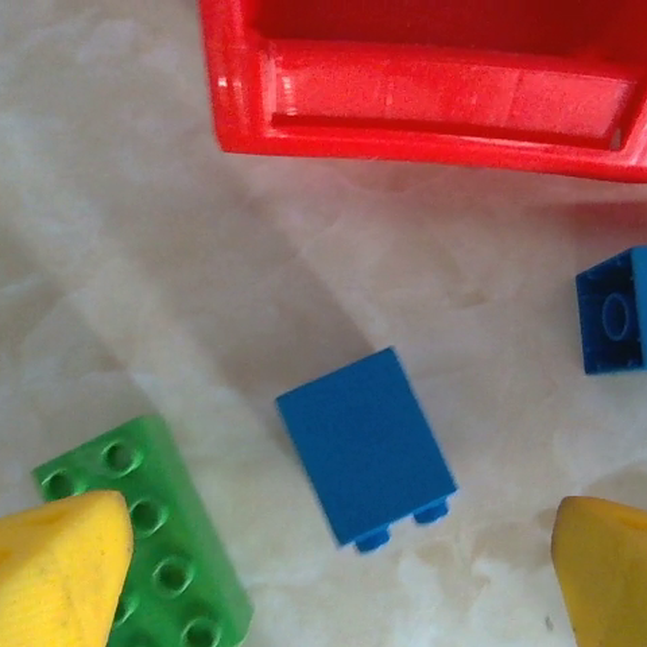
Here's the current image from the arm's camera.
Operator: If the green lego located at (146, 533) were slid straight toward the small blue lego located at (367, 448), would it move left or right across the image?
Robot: right
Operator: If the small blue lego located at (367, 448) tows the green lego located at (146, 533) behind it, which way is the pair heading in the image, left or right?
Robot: right
